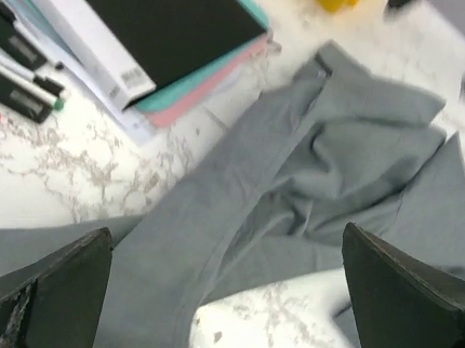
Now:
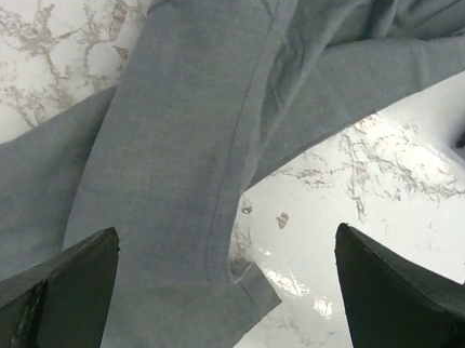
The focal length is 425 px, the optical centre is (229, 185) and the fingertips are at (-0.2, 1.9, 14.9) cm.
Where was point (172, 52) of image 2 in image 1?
[188, 203]
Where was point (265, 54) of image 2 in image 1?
[236, 220]
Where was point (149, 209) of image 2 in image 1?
[144, 288]
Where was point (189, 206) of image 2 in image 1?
[170, 294]
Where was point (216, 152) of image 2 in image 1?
[195, 267]
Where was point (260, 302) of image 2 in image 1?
out of view
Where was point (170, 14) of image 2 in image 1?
[191, 186]
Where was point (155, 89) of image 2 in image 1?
[172, 218]
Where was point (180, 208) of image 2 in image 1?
[163, 293]
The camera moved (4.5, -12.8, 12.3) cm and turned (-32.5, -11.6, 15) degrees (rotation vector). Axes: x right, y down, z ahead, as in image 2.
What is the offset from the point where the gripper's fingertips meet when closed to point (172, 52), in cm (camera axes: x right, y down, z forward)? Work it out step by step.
Match in image 1: (188, 203)
Lens distortion: small
Corrected for the turn = (188, 203) rotated by (32.5, 11.6, -15) degrees = (247, -59)
Parallax in y = -59 - 52 = -111 px
Pixels from centre = -59 - 185 = -244 px
Depth = (focal length * move down - pixels from centre * move ahead) / parallax = (425 * (-12.8) - (-244) * 12.3) / (-111) = (-5440 - (-3001.2)) / (-111) = -2438.8 / (-111) = 22.0 cm
Right of the camera = (x - centre x) * depth / focal length = (172 - 229) * 22.0 / 425 = -3.0 cm
Down from the camera = (y - centre y) * depth / focal length = (52 - 185) * 22.0 / 425 = -6.9 cm
Offset = (right, down, depth) - fingertips = (-3.0, -6.9, 22.0) - (-0.2, 1.9, 14.9) = (-2.8, -8.8, 7.1) cm
Would closing now pinch that exact spot? no
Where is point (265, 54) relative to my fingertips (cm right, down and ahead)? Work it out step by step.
Match in image 1: (236, 220)
Lens distortion: small
Corrected for the turn = (236, 220) rotated by (32.5, 11.6, -15) degrees = (306, -56)
Parallax in y = -56 - 54 = -110 px
Pixels from centre = -56 - 185 = -241 px
Depth = (focal length * move down - pixels from centre * move ahead) / parallax = (425 * (-12.8) - (-241) * 12.3) / (-110) = (-5440 - (-2964.3)) / (-110) = -2475.7 / (-110) = 22.5 cm
Right of the camera = (x - centre x) * depth / focal length = (265 - 229) * 22.5 / 425 = 1.9 cm
Down from the camera = (y - centre y) * depth / focal length = (54 - 185) * 22.5 / 425 = -6.9 cm
Offset = (right, down, depth) - fingertips = (1.9, -6.9, 22.5) - (-0.2, 1.9, 14.9) = (2.1, -8.8, 7.6) cm
Would closing now pinch that exact spot? no
